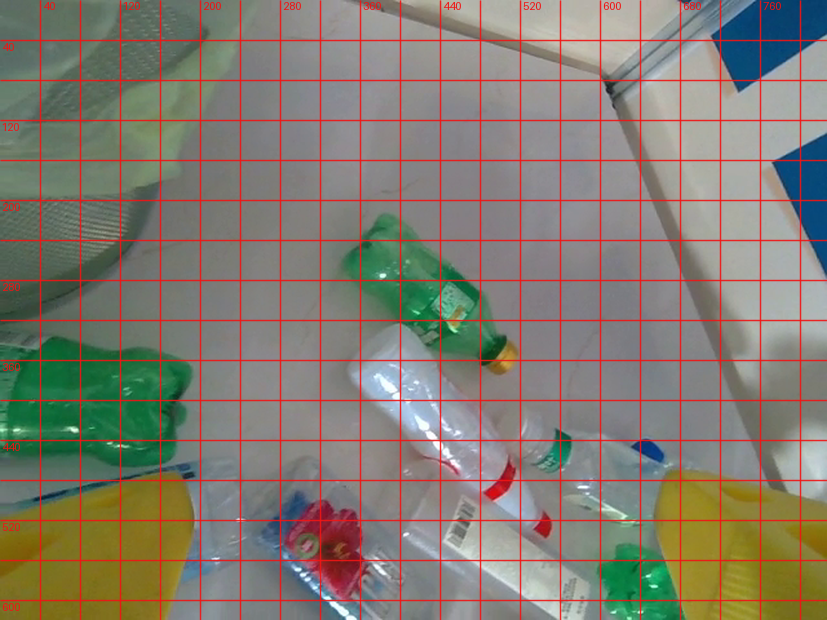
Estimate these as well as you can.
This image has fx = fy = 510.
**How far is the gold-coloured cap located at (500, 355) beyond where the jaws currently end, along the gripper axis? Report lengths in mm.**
287 mm.

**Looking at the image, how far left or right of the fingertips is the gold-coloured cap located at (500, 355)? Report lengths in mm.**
66 mm to the right.

